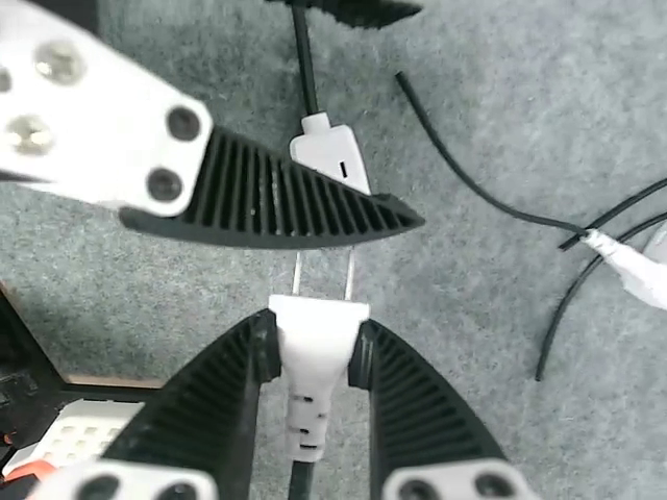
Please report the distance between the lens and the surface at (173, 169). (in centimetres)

7.8 centimetres

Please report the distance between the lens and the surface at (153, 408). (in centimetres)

8.7 centimetres

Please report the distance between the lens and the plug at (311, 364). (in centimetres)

12.0 centimetres

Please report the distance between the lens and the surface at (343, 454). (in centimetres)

26.3 centimetres

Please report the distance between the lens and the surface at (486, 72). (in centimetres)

21.4 centimetres

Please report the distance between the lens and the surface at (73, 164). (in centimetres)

6.8 centimetres

